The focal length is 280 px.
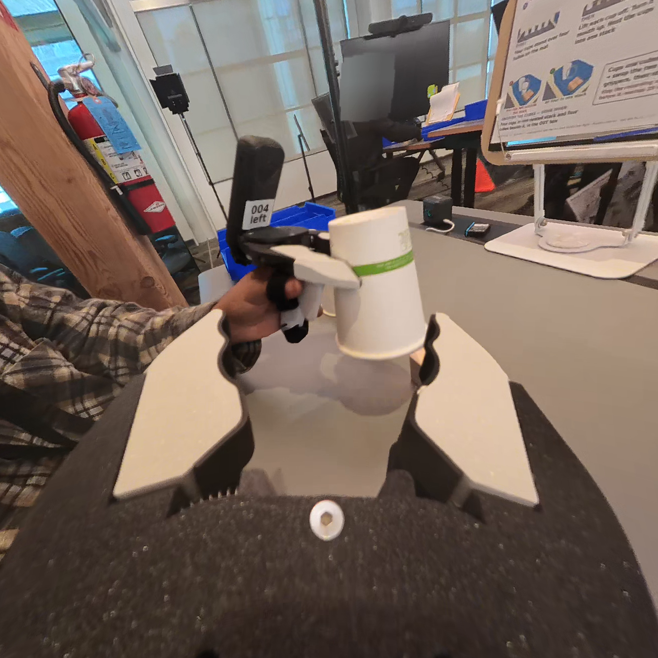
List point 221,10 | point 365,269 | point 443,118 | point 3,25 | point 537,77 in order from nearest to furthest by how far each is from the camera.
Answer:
point 365,269, point 537,77, point 3,25, point 443,118, point 221,10

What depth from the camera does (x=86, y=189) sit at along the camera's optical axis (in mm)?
670

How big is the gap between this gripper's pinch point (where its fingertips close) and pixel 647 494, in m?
0.266

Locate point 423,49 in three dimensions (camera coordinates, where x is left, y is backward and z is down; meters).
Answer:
(-1.265, -3.699, -3.749)

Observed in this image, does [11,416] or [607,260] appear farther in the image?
[607,260]

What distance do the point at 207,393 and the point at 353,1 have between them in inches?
253.50

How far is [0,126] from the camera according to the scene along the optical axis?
577mm

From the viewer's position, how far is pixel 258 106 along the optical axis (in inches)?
172.65

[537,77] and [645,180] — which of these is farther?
[537,77]

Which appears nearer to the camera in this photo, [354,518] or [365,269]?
[354,518]

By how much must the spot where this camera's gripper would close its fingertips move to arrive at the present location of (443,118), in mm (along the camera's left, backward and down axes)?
(-1092, -2485, -1996)

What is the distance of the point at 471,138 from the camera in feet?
6.419

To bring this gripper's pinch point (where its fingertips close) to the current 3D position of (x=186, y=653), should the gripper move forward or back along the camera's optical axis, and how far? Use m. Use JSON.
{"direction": "back", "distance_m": 0.108}

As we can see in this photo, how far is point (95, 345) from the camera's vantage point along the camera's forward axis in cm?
36.9

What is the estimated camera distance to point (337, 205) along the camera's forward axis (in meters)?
4.580

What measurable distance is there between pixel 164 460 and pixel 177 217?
5.176 m

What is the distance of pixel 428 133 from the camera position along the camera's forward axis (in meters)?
2.115

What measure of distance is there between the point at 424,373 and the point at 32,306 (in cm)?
47.4

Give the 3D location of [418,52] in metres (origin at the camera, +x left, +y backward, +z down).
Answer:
(-1.196, -3.697, -3.701)

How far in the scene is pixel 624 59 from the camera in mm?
331

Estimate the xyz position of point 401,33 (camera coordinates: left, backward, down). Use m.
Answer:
(-0.926, -3.543, -3.789)

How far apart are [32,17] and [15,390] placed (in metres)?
5.216

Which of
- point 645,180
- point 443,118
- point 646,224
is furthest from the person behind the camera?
point 443,118

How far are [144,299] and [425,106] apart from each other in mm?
4988

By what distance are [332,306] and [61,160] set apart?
2.371 ft

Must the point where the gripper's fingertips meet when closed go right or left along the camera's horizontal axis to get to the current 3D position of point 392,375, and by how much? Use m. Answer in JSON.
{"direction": "right", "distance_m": 0.079}

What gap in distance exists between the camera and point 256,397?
363 millimetres
